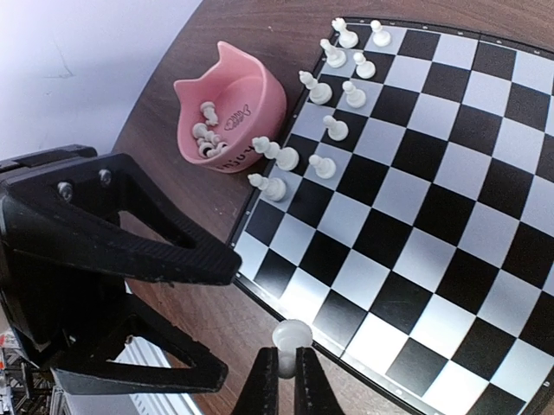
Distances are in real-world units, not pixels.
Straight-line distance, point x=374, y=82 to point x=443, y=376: 0.219 metres.
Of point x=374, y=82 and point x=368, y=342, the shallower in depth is point x=368, y=342.
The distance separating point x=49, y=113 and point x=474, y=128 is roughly 0.680 metres.
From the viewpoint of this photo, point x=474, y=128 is 0.163 metres away.
